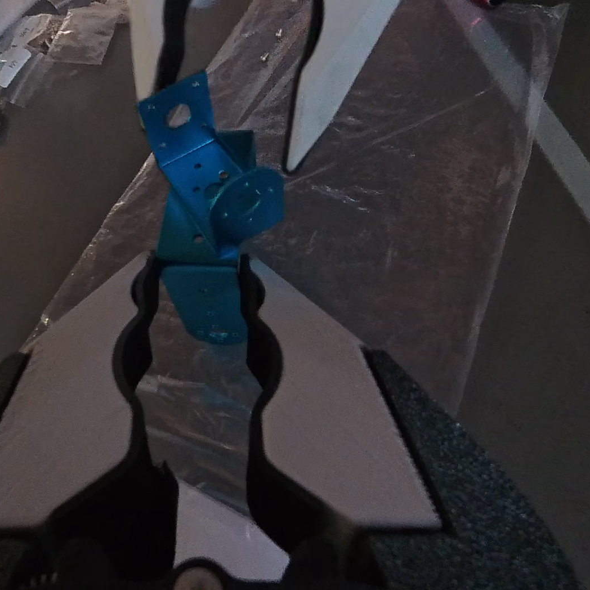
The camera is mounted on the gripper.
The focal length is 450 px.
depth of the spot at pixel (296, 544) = 7.4 centimetres.
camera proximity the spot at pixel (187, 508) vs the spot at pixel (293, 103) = The spot at pixel (293, 103).
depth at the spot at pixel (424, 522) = 6.8 centimetres.
